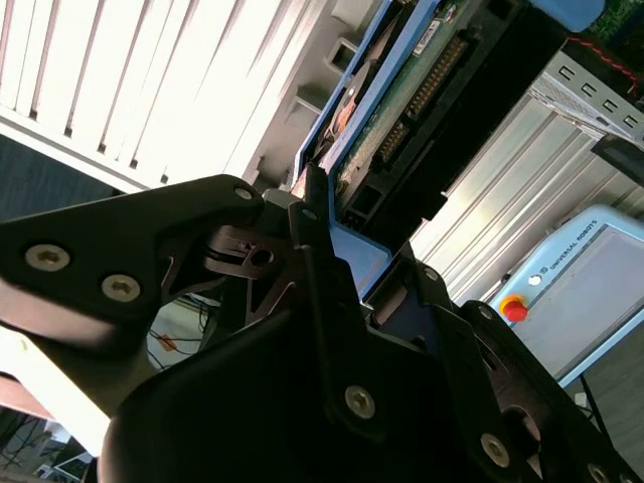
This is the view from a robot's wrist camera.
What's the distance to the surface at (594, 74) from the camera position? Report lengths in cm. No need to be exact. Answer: It's 28 cm away.
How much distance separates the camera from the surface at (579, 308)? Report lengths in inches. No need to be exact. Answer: 22 in from the camera.
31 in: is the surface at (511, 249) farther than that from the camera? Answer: No
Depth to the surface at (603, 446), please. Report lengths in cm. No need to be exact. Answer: Roughly 9 cm.
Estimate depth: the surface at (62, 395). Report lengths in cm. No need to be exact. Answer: Looks like 7 cm.
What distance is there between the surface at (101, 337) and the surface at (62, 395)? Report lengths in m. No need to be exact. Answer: Looks like 0.01 m.
